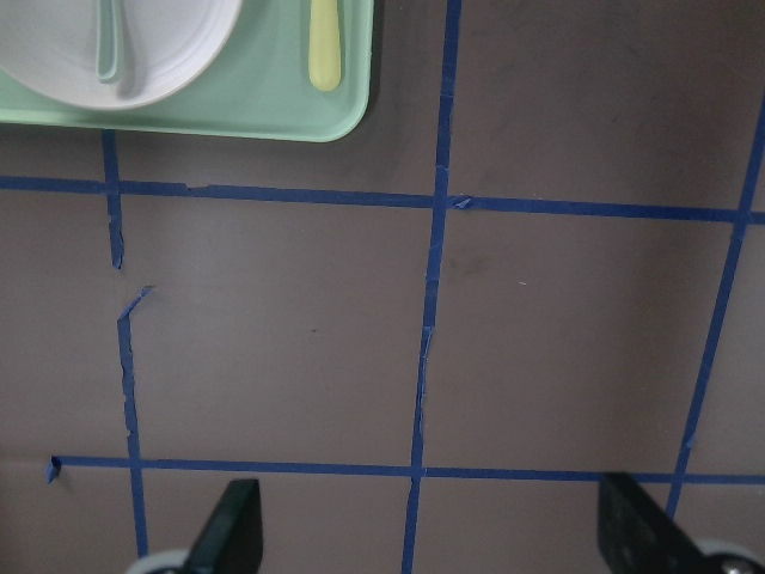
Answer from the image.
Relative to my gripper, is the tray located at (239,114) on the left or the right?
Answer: left
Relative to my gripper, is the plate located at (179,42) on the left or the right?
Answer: left
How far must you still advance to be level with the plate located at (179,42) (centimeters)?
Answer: 24.1 cm
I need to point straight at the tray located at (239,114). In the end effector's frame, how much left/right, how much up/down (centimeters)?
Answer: left by 11.8 cm, up by 15.7 cm
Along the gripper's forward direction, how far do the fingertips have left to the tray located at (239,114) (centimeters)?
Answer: 25.3 cm
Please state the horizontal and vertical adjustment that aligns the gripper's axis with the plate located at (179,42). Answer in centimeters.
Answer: left by 15.5 cm, up by 20.3 cm
